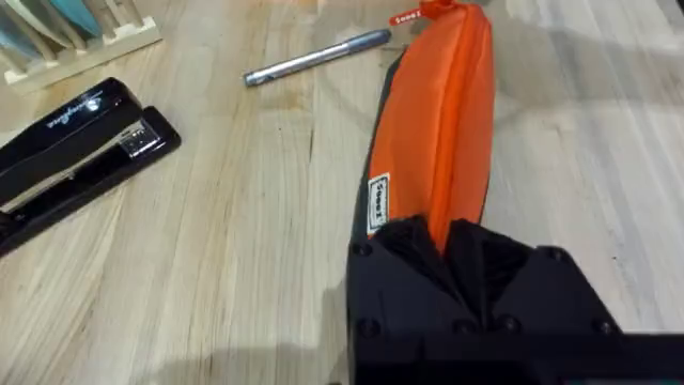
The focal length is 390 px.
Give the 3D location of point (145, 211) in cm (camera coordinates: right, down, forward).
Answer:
(-14.2, 1.1, 28.6)

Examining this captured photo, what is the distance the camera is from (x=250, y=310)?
0.847 ft

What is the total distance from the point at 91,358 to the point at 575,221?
0.348 metres

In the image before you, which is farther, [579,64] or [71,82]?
[579,64]

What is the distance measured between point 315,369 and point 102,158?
0.214m

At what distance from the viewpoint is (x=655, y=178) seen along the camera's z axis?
316mm

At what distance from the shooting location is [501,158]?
0.318 meters

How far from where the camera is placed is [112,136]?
10.54 inches

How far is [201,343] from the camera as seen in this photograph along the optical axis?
0.248 meters

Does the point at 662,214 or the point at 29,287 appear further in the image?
the point at 662,214

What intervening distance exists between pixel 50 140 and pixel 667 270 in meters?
0.429

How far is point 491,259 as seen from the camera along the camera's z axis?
132mm

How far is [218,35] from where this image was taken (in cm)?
36.5

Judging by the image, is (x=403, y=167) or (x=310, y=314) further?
(x=310, y=314)

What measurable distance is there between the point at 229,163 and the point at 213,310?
0.113 m

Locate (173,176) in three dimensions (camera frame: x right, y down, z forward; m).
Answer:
(-0.127, -0.015, 0.299)

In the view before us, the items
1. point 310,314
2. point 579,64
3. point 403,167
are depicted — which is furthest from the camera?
point 579,64

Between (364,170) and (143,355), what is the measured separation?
0.197 m

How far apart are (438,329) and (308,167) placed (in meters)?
0.216

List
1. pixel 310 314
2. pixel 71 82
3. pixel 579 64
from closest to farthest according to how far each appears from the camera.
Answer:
pixel 310 314 → pixel 71 82 → pixel 579 64

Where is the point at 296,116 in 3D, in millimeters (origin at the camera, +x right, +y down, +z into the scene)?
(-36, -68, 328)

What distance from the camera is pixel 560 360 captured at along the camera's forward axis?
91 mm

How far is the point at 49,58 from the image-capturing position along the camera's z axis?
0.319 m
